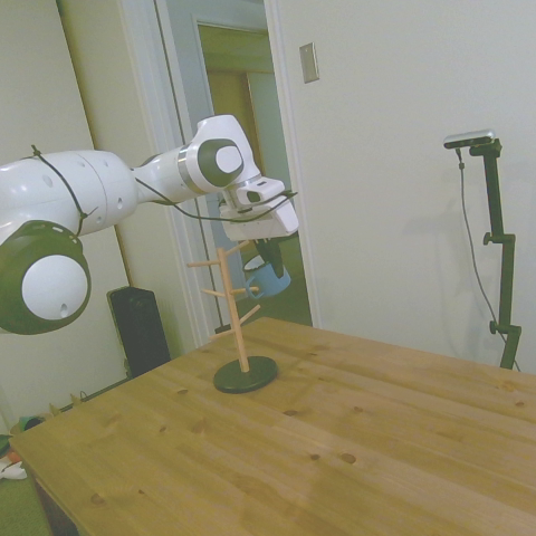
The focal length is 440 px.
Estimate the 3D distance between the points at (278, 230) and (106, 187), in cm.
36.2
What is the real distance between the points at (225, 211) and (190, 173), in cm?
18.9
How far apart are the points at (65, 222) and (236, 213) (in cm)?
42.6
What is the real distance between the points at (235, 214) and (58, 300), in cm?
50.8
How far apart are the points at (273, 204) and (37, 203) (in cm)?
41.2
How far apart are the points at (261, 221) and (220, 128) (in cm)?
19.2
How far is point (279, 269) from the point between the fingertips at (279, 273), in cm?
1.5
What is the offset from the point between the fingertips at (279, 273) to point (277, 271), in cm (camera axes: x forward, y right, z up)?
-1.6, -0.3, 0.3
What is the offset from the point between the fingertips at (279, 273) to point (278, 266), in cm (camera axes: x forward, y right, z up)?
-1.7, 0.0, 1.5
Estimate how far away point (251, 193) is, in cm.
84.4
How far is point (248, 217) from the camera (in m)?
0.913
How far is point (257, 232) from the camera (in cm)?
91.6
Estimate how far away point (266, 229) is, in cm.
89.4
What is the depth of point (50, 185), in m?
0.506
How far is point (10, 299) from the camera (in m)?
0.424
